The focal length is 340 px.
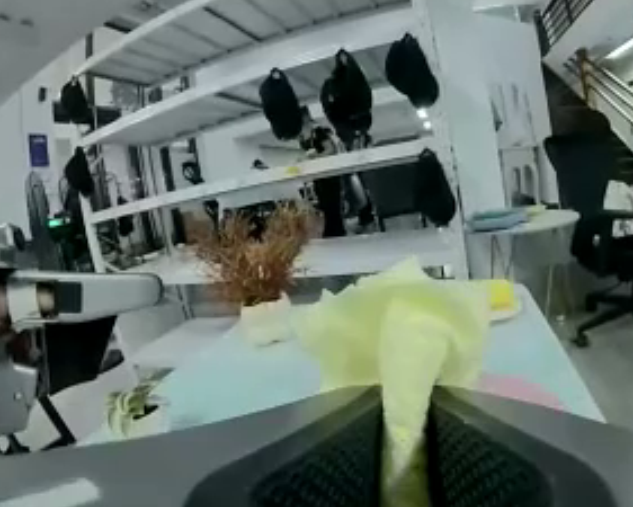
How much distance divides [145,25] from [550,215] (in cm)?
211.7

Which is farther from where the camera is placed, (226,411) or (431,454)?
(226,411)

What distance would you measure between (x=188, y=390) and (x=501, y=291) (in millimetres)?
540

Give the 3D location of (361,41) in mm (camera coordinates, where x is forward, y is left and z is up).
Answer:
(1113, -135, 781)

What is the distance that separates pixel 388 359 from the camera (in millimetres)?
105

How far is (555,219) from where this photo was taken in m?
1.072

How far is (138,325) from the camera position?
2680 millimetres

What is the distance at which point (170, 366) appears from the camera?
189.6cm

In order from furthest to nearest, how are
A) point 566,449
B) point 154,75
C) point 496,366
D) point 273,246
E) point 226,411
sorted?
1. point 154,75
2. point 273,246
3. point 226,411
4. point 496,366
5. point 566,449

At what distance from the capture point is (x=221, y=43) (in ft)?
6.048

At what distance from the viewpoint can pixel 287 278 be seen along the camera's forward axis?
2.150 feet

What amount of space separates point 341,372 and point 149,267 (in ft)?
7.459

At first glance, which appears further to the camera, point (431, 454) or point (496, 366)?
point (496, 366)

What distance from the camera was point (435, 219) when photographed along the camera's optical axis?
113.4 cm

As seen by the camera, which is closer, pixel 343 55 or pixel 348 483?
pixel 348 483

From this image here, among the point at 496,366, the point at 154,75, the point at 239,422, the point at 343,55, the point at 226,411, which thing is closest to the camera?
the point at 239,422

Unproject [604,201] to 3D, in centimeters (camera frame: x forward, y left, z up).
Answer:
(125.2, -138.2, 22.9)

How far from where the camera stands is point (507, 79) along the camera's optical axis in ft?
9.713

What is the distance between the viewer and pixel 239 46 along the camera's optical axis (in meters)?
1.922

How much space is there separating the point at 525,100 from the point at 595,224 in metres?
2.475

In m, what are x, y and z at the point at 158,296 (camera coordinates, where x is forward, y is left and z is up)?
(0.257, 0.118, -0.033)

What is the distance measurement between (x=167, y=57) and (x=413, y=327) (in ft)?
7.602

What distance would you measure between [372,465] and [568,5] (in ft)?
22.091
